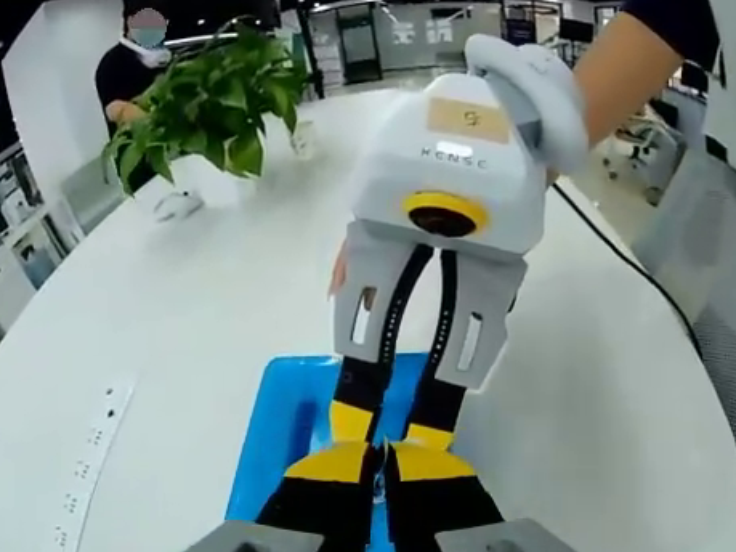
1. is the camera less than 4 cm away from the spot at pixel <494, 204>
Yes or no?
No
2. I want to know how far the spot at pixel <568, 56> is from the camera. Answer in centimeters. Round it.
347 cm, roughly.
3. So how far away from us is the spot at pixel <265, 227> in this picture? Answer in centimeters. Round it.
About 51 cm.
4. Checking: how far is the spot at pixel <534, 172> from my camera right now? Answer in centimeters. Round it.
Approximately 9 cm.
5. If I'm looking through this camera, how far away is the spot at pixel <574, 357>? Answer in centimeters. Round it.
I'd say 24 cm.
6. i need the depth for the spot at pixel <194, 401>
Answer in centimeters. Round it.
It's about 27 cm away.
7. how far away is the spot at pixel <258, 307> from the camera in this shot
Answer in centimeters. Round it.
Somewhere near 36 cm.
